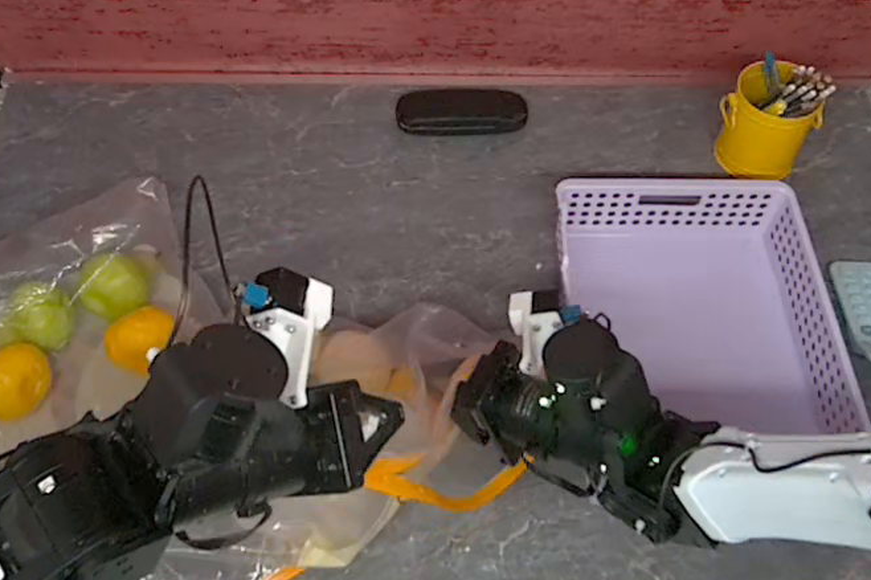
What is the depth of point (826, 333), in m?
0.929
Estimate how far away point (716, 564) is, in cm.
86.4
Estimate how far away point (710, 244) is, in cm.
107.2
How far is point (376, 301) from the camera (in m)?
1.027
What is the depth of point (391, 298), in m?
1.032
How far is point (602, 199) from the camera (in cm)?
103.6
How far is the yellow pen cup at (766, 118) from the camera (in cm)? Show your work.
Opposite edges: (720, 99), (812, 137)
Physical size ≈ 10.7 cm
Size in pixels = √((812 − 720)² + (137 − 99)²) = 100 px
Focal length ≈ 960 px
Depth = focal length × physical size / size in pixels = 960 × 10.7 / 100 = 102.7 cm
